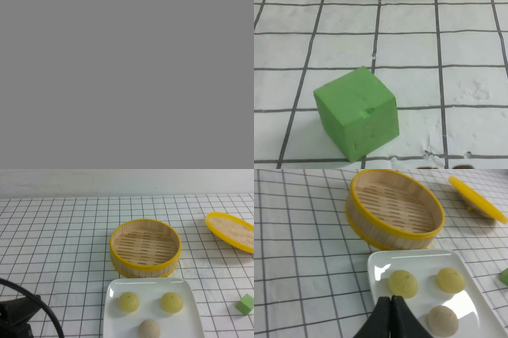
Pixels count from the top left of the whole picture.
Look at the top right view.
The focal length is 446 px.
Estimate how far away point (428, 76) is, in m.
0.313
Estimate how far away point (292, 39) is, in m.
0.343
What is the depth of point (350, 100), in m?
0.247
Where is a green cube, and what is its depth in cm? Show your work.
Position in the image: (358, 112)
Endpoints: (337, 78), (380, 146)
Size in pixels = sqrt((380 - 337)**2 + (146 - 78)**2) = 80 px
True size ~ 4.7 cm
Depth = focal length * true size / size in pixels = 446 * 4.7 / 80 = 26.2 cm
